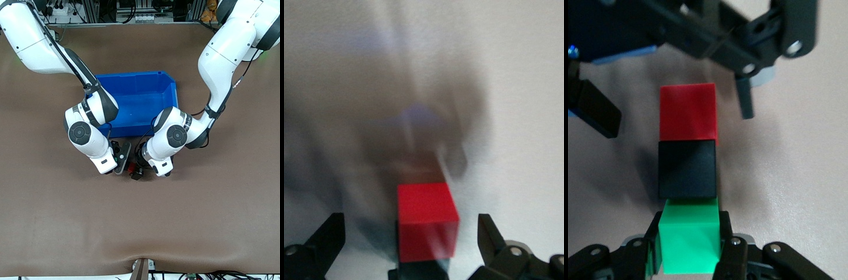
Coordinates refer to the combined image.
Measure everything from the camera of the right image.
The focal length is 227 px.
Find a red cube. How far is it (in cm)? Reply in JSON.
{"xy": [688, 112], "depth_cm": 13.5}
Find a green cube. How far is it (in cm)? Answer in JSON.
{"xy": [690, 244], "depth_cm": 12.2}
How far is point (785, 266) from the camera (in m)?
0.095
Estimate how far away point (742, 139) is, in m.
0.168
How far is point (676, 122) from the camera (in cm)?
13.5
